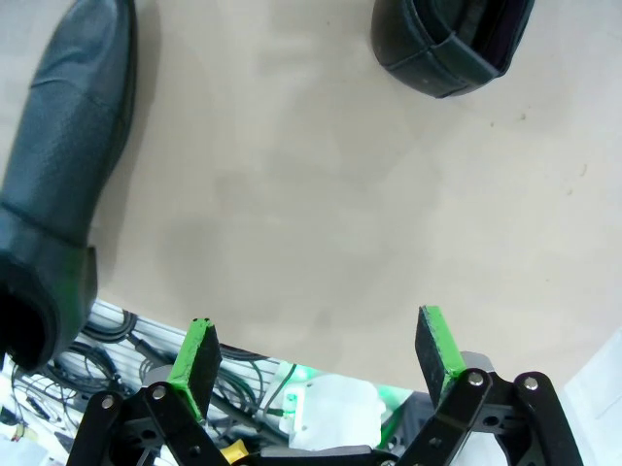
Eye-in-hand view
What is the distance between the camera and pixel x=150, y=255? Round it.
28 centimetres or so.
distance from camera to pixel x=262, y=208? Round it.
Estimated at 26 centimetres.
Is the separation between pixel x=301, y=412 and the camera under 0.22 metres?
No.
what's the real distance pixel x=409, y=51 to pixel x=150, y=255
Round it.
Roughly 25 centimetres in a straight line.
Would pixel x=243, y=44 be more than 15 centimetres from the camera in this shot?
Yes.
